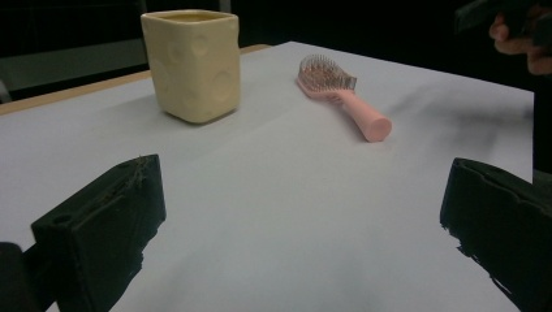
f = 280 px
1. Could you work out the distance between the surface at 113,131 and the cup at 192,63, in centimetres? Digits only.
11.8
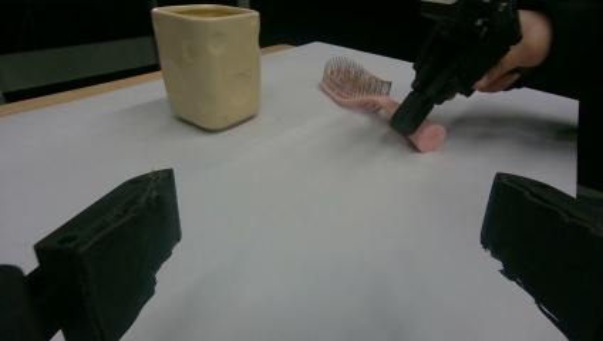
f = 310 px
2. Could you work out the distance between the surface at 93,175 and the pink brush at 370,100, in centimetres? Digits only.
30.7
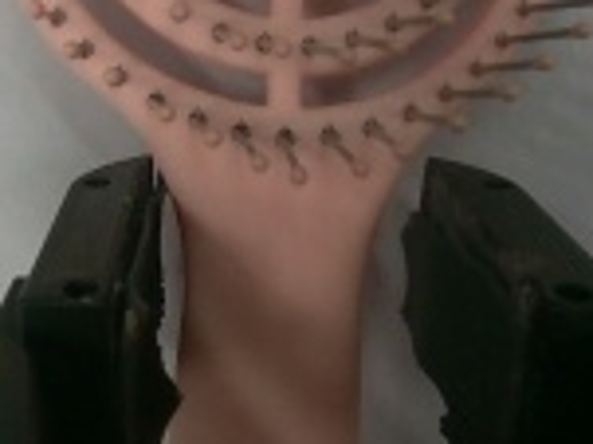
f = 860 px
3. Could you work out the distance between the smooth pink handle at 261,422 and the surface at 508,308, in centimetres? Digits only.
2.7
